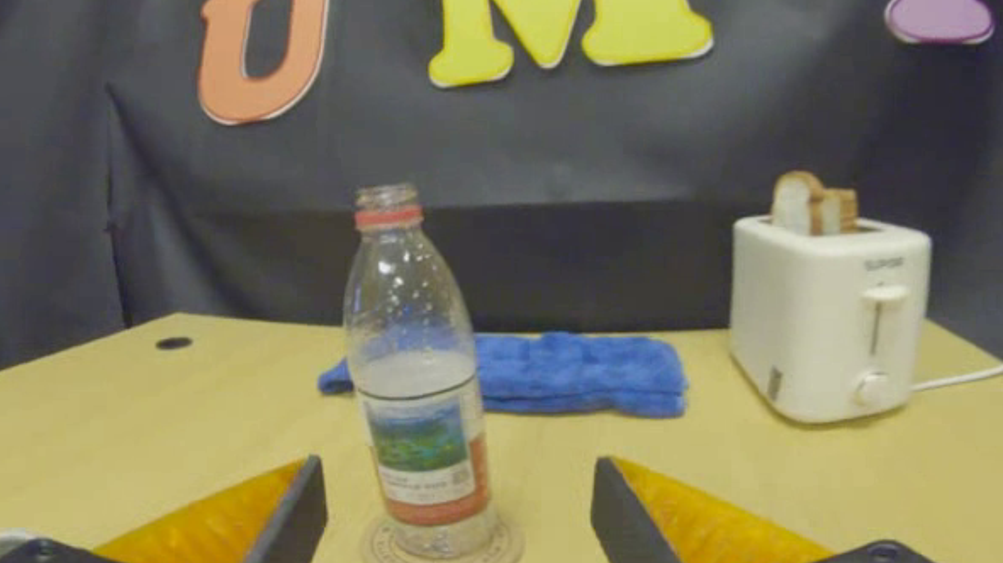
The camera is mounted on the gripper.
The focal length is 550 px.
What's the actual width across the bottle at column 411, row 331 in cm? about 5.7 centimeters
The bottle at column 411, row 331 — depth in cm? about 23.2 centimeters
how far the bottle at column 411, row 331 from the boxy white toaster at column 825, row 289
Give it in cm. about 30.2 centimeters
